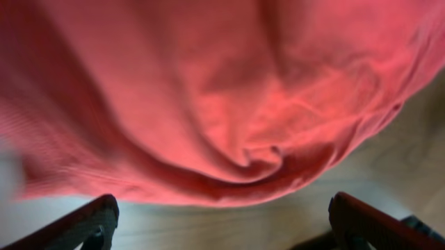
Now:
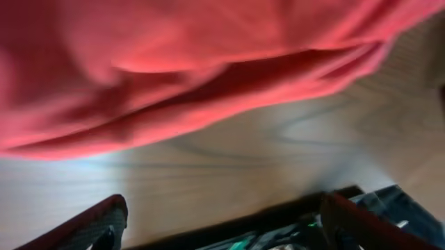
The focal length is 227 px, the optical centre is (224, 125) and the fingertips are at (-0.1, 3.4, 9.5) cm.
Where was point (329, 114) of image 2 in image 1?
[351, 157]
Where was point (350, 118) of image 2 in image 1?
[368, 158]
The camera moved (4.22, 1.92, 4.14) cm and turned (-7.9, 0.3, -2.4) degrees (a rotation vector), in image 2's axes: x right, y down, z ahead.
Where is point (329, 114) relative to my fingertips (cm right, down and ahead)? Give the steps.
Same point in image 1: (351, 157)
Lens distortion: small, but the parallax is too slight for a reliable depth
Estimated depth ~ 24.1 cm
Right of the camera = (x - centre x) * depth / focal length = (329 - 224) * 24.1 / 227 = 11.1 cm
Down from the camera = (y - centre y) * depth / focal length = (114 - 125) * 24.1 / 227 = -1.2 cm
Offset = (right, down, depth) - fingertips = (11.1, -1.2, 24.1) - (-0.1, 3.4, 9.5) = (11.2, -4.6, 14.6) cm
Would closing now pinch that exact spot? no
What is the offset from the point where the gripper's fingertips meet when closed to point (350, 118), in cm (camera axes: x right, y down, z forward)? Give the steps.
Same point in image 1: (368, 158)
Lens distortion: small
Corrected for the turn = (368, 158) rotated by (7.9, -0.3, 2.4) degrees = (364, 132)
Parallax in x = 364 - 350 = 14 px
Pixels from centre = 364 - 224 = 140 px
Depth = (focal length * move right - pixels from centre * move ahead) / parallax = (227 * 4.22 - 140 * 4.14) / 14 = (957.94 - 579.6) / 14 = 378.34 / 14 = 27.0 cm
Right of the camera ~ 15.2 cm
Down from the camera ~ -0.8 cm
Offset = (right, down, depth) - fingertips = (15.2, -0.8, 27.0) - (-0.1, 3.4, 9.5) = (15.3, -4.2, 17.5) cm
Would closing now pinch that exact spot? no
